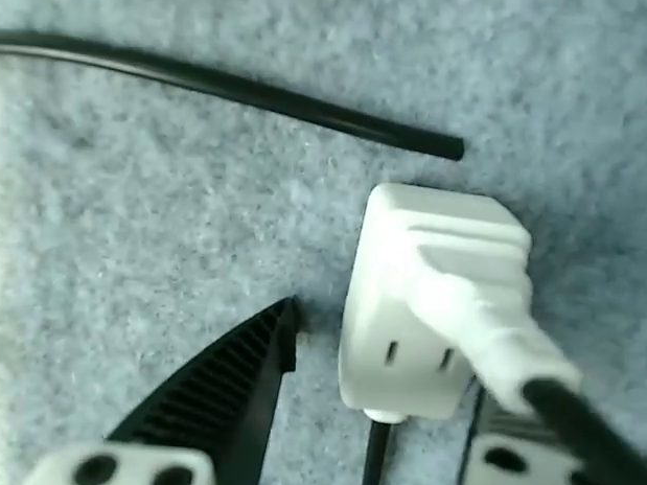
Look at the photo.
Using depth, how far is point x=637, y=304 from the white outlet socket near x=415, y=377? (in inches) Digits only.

2

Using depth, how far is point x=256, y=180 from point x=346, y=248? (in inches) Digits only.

1

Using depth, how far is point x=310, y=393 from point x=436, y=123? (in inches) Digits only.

3

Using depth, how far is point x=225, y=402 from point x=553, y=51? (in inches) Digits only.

4

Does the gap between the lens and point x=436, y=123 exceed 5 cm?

Yes

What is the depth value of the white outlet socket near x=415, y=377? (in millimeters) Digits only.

101

